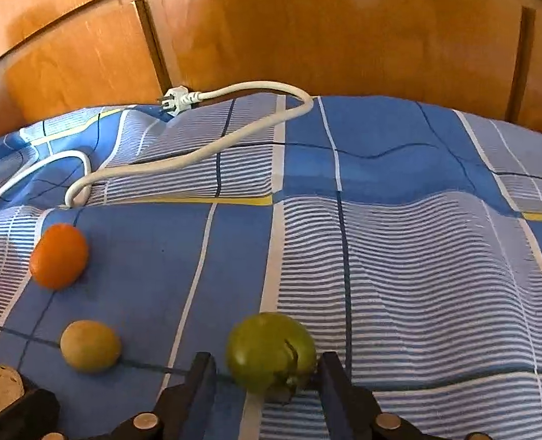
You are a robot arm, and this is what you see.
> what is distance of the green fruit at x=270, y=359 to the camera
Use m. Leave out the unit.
0.096
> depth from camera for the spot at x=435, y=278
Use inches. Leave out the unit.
5.4
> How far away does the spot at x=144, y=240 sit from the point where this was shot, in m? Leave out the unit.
0.183
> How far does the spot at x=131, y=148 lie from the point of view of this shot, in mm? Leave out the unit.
277
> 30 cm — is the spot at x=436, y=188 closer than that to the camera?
yes
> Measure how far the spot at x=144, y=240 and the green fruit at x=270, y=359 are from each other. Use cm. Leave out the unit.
12.0
